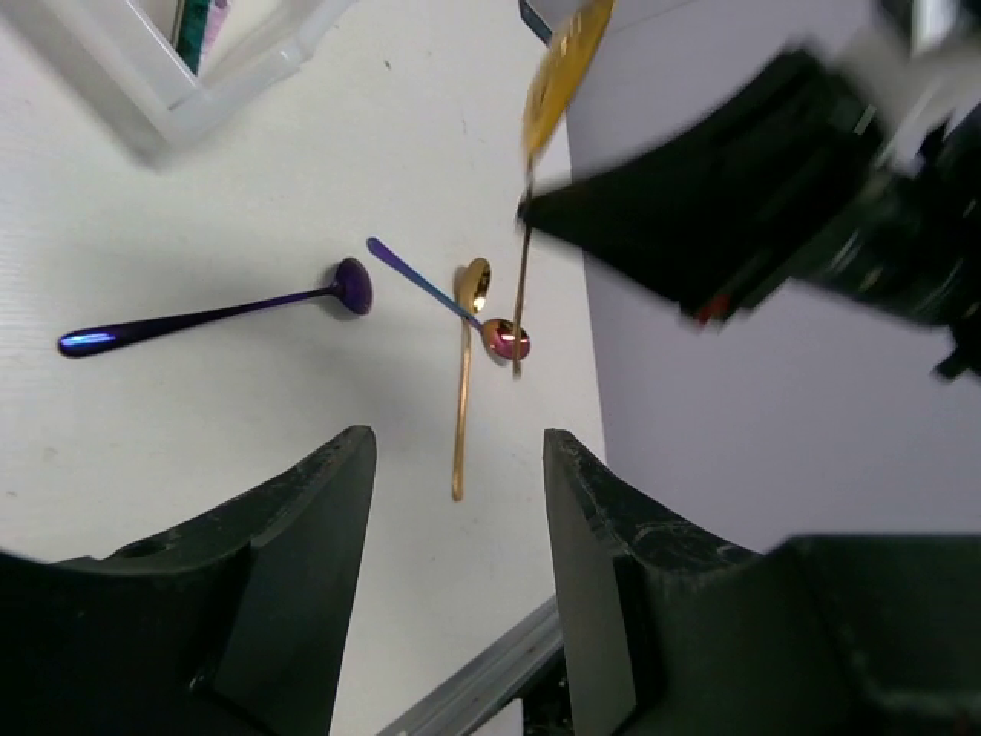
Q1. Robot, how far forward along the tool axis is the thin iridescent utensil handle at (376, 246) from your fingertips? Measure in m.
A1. Approx. 0.265 m

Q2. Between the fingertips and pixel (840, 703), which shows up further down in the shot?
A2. Pixel (840, 703)

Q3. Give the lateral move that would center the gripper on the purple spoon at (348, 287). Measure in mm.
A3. 80 mm left

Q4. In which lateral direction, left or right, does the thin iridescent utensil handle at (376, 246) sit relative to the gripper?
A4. Left

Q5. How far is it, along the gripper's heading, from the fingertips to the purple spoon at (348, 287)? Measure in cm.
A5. Approx. 20.6 cm

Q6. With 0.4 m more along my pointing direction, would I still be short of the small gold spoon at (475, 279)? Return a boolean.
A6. False

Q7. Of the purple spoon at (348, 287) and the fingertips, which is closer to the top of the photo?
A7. The purple spoon at (348, 287)

